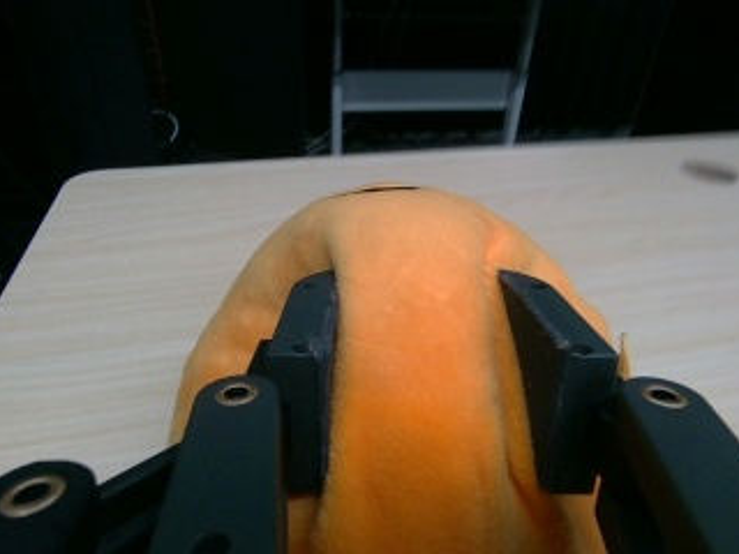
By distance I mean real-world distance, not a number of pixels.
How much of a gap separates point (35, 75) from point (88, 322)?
1204mm

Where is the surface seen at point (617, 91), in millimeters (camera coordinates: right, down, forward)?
(773, -579, 1546)

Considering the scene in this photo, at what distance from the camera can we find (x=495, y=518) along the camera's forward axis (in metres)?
0.077

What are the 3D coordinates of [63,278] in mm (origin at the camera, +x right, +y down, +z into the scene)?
(-175, 1, 287)

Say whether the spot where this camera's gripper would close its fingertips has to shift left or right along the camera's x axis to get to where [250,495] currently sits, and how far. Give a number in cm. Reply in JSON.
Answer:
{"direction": "left", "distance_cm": 2.3}

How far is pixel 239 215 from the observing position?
1.162ft

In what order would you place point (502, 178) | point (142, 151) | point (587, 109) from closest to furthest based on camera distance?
point (502, 178) < point (142, 151) < point (587, 109)

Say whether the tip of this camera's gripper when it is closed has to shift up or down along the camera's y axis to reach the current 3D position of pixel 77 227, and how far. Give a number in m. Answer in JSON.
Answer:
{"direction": "up", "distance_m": 0.040}

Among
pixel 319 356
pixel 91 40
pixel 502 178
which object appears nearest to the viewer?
pixel 319 356

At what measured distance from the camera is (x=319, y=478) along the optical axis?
7.8cm

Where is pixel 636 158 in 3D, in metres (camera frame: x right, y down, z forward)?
(0.256, -0.114, 0.477)

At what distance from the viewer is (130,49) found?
1.260 meters

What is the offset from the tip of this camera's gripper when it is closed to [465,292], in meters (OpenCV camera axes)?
(0.008, -0.005, -0.014)

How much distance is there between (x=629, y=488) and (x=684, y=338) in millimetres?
236

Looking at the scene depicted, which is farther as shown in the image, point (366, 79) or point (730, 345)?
point (366, 79)

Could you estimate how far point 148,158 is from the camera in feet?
4.644

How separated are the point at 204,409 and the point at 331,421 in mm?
24

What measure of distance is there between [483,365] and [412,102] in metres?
2.002

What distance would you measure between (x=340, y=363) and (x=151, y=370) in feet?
0.574

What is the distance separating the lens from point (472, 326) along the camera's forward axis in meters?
0.093

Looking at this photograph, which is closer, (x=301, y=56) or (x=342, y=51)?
(x=301, y=56)

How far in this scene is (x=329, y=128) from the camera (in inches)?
76.33

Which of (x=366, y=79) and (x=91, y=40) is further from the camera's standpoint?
(x=366, y=79)

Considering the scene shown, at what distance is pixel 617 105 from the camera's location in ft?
5.079

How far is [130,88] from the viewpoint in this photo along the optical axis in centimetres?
130.4

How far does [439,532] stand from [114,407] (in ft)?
0.598

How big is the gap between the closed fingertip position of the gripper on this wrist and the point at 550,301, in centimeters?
3.2
